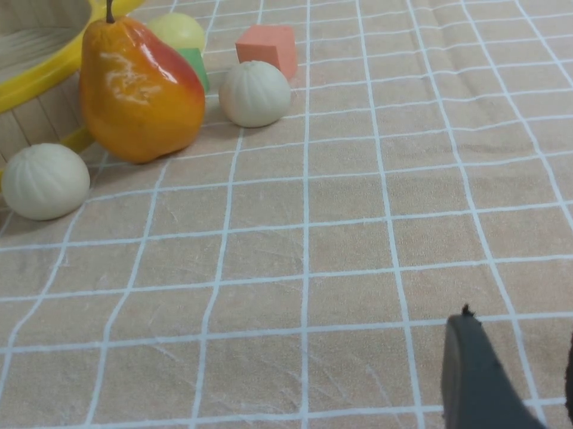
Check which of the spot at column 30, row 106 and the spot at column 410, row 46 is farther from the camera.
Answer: The spot at column 410, row 46 is deeper.
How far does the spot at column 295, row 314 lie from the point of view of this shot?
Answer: The depth is 26.5 cm.
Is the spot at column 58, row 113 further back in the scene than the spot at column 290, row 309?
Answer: yes
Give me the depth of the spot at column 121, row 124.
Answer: 34.7 cm, roughly.
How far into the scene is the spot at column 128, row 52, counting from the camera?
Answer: 33.9 cm, roughly.
